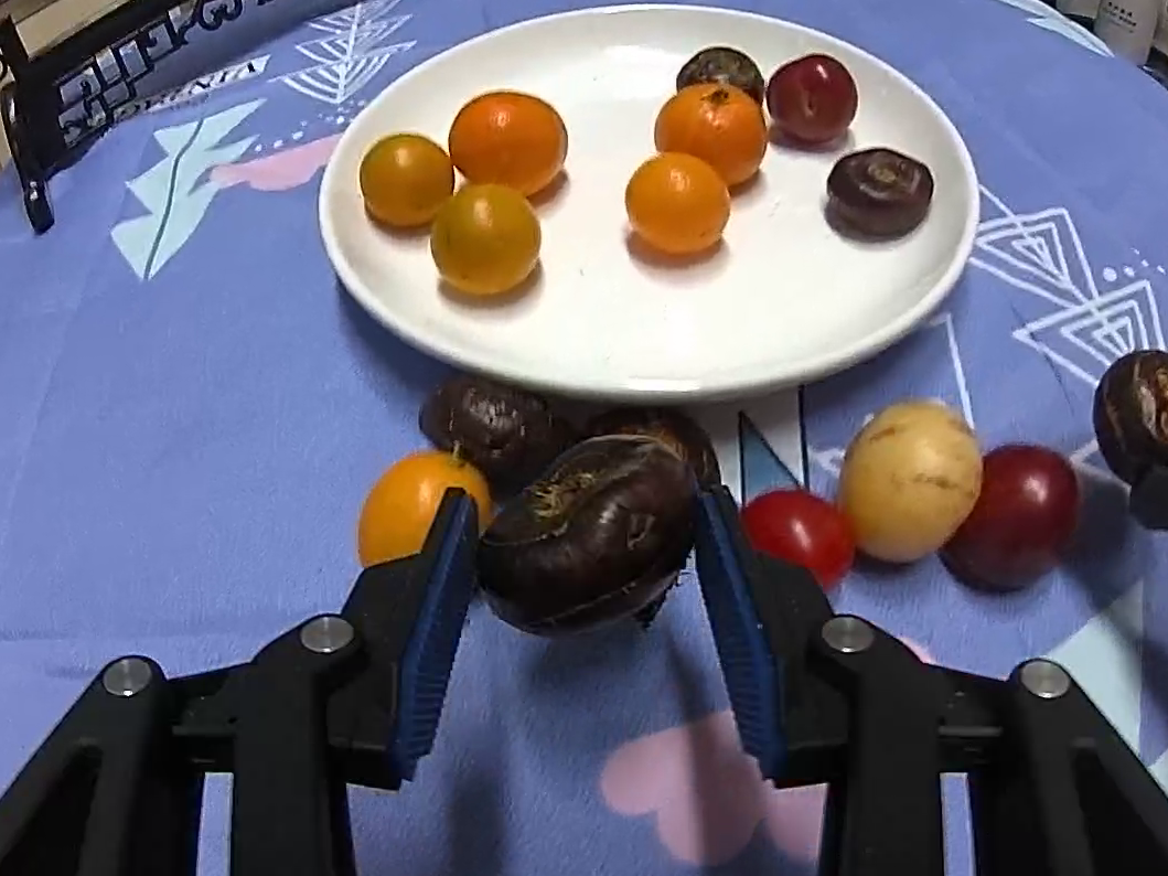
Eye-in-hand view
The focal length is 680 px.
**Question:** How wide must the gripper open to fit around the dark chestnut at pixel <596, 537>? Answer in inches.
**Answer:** About 1.7 in.

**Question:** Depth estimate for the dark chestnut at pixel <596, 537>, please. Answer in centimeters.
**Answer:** About 10.7 cm.

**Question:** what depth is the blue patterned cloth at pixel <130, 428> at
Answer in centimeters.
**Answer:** About 21.9 cm.

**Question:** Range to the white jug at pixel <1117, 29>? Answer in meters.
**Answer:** About 0.950 m.

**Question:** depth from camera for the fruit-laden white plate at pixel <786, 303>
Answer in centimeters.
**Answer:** About 22.2 cm.

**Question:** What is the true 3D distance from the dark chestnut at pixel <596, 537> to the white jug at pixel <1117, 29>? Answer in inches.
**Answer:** About 59.9 in.

